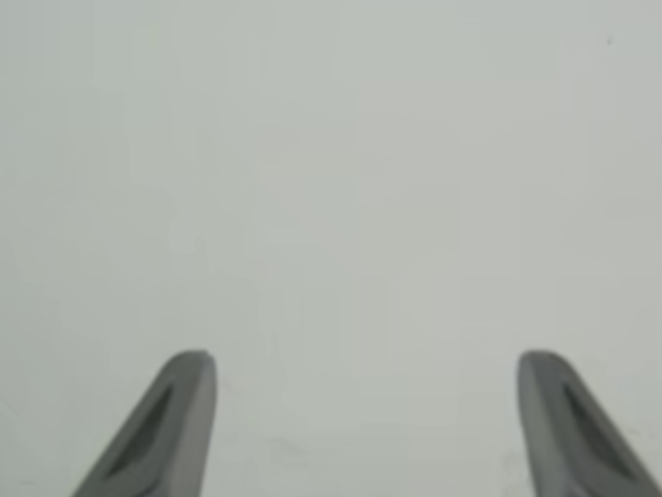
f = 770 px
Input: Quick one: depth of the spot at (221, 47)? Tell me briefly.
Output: Approximately 44.5cm.
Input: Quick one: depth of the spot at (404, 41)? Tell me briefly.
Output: Approximately 44.5cm.
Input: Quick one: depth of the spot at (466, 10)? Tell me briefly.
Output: Approximately 44.1cm.
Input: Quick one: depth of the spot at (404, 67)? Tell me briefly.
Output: Approximately 44.8cm.
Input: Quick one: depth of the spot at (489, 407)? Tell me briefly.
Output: Approximately 50.4cm.
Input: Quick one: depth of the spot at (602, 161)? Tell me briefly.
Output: Approximately 46.3cm.
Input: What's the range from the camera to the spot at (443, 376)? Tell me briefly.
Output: Roughly 49.7cm from the viewpoint.
